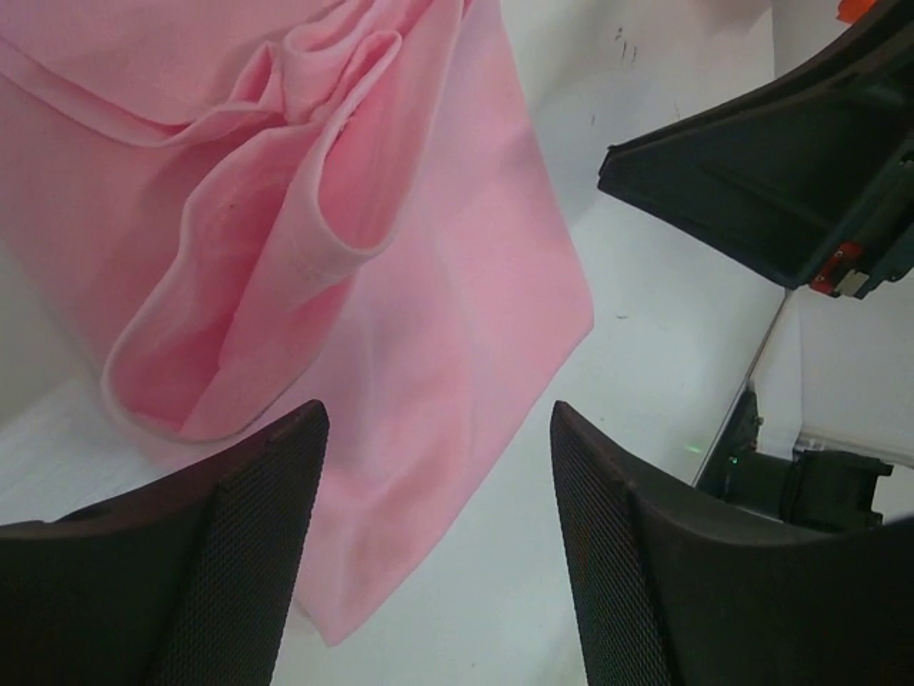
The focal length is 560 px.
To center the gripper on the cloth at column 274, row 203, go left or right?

Left.

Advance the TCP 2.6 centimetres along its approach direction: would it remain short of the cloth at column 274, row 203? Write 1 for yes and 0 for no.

1

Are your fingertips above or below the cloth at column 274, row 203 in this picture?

Below.

